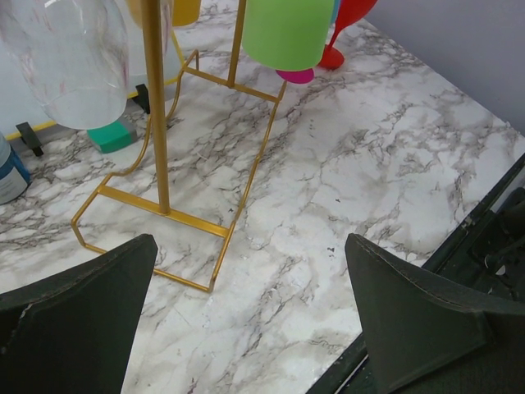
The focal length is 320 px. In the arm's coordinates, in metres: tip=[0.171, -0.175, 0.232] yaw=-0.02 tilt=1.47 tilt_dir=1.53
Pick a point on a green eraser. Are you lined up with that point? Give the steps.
Green eraser: pixel (116, 135)
Going straight down, the gripper lands at: (219, 339)
Offset right in the image ≈ -0.156 m
Offset up in the image ≈ 0.237 m
Image right, in the arm's axes = (cos(yaw), sin(yaw)) = (cos(-0.02), sin(-0.02)) = (1.000, -0.020)
Image up, in the arm's axes = (-sin(yaw), cos(yaw)) = (0.020, 1.000)
Move = offset right × image right + offset up × image up = -0.156 × (1.000, -0.020) + 0.237 × (0.020, 1.000) = (-0.151, 0.240) m
New position = tip + move = (0.171, -0.175) + (-0.151, 0.240) = (0.020, 0.065) m
Length of the move = √((-0.151)² + 0.240²) = 0.284 m
Lined up (within 0.02 m)? 0.284 ≥ 0.02, so no
